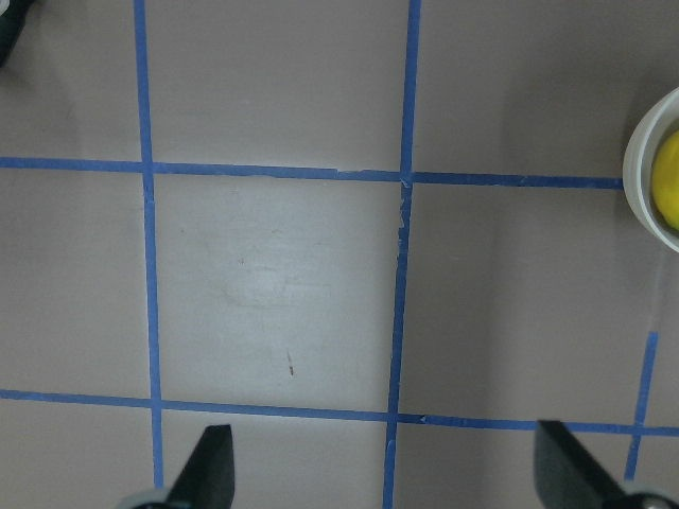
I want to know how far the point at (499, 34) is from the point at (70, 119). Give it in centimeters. Just about 39.1cm.
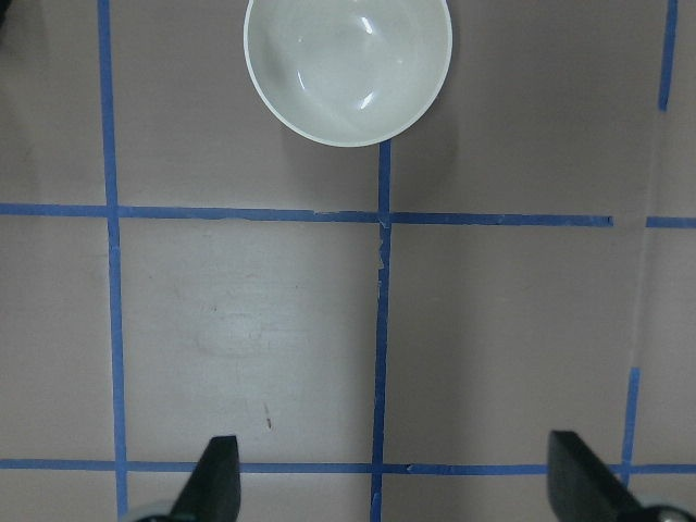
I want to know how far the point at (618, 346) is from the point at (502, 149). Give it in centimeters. Just about 21.4cm.
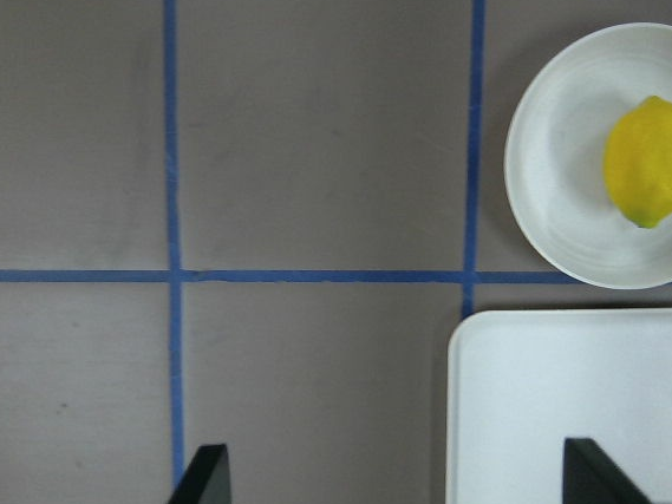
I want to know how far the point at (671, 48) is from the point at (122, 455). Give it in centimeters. Just about 54.5cm.
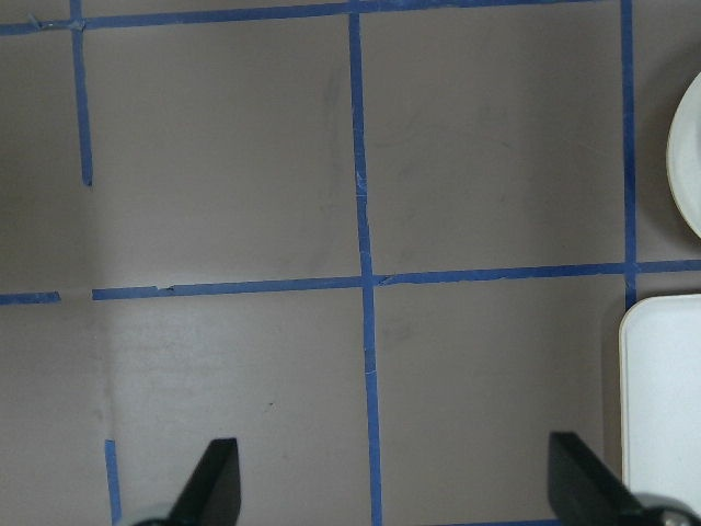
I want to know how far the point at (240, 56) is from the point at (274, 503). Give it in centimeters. Just about 41.0cm.
